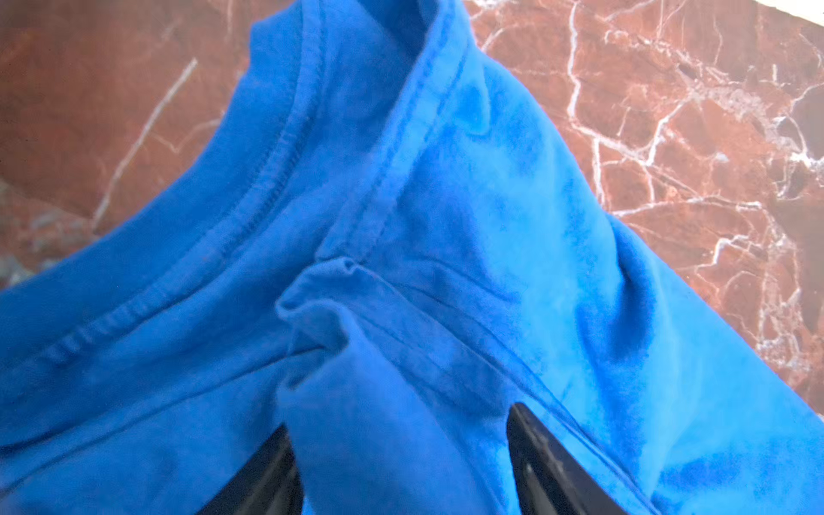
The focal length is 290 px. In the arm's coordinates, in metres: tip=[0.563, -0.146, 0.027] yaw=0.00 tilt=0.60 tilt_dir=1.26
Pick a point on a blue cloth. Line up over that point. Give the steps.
Blue cloth: pixel (382, 272)
Where the gripper would land: (404, 416)
Gap right in the picture ≈ -0.008 m
Gap up in the picture ≈ 0.046 m
Picture right, in the arm's axes = (cos(yaw), sin(yaw)) = (cos(0.00), sin(0.00)) = (1.000, 0.000)
Picture up, in the arm's axes = (-sin(yaw), cos(yaw)) = (0.000, 1.000)
Move = gap right × picture right + gap up × picture up = -0.008 × (1.000, 0.000) + 0.046 × (0.000, 1.000) = (-0.008, 0.046) m
New position = tip + move = (0.563, -0.146) + (-0.008, 0.046) = (0.555, -0.100) m
Distance to move = √((-0.008)² + 0.046²) = 0.047 m
Lined up to begin with (within 0.02 m)? 0.047 ≥ 0.02, so no
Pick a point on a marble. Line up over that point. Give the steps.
Marble: pixel (679, 90)
Where the gripper would land: (404, 416)
Gap right in the picture ≈ 0.141 m
Gap up in the picture ≈ 0.133 m
Picture right, in the arm's axes = (cos(yaw), sin(yaw)) = (cos(0.00), sin(0.00)) = (1.000, 0.000)
Picture up, in the arm's axes = (-sin(yaw), cos(yaw)) = (0.000, 1.000)
Move = gap right × picture right + gap up × picture up = 0.141 × (1.000, 0.000) + 0.133 × (0.000, 1.000) = (0.141, 0.133) m
New position = tip + move = (0.563, -0.146) + (0.141, 0.133) = (0.704, -0.013) m
Distance to move = √(0.141² + 0.133²) = 0.194 m
Lined up to begin with (within 0.02 m)? 0.194 ≥ 0.02, so no
